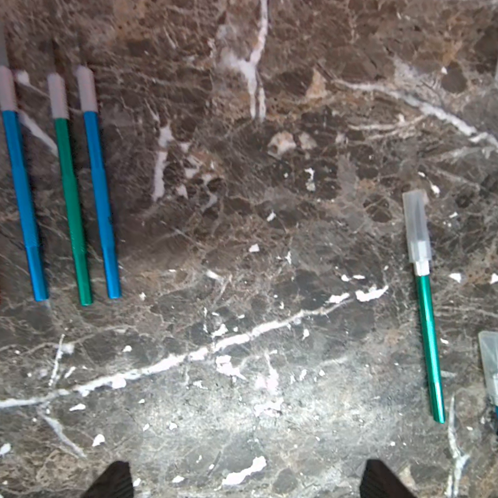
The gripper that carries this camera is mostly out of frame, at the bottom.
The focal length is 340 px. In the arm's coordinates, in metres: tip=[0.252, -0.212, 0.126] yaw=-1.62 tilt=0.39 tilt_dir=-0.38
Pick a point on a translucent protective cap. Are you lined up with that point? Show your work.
Translucent protective cap: at (489, 339)
Going straight down, the gripper lands at: (219, 356)
Offset right in the picture ≈ 0.173 m
Offset up in the picture ≈ 0.008 m
Picture right, in the arm's axes = (cos(yaw), sin(yaw)) = (cos(-1.62), sin(-1.62)) = (-0.049, -0.999)
Picture up, in the arm's axes = (-sin(yaw), cos(yaw)) = (0.999, -0.049)
Move = offset right × picture right + offset up × picture up = 0.173 × (-0.049, -0.999) + 0.008 × (0.999, -0.049) = (0.000, -0.173) m
Goal = tip + move = (0.252, -0.212) + (0.000, -0.173) = (0.252, -0.385) m
Length of the move = √(0.000² + (-0.173)²) = 0.173 m
Lined up (within 0.02 m)? 0.173 ≥ 0.02, so no
